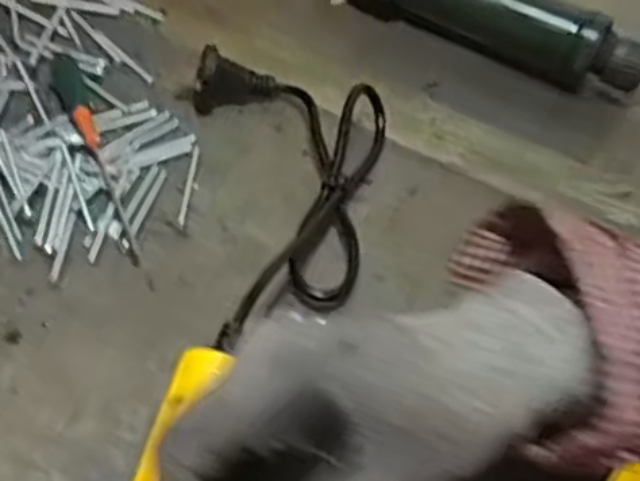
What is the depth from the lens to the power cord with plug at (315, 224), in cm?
42.4
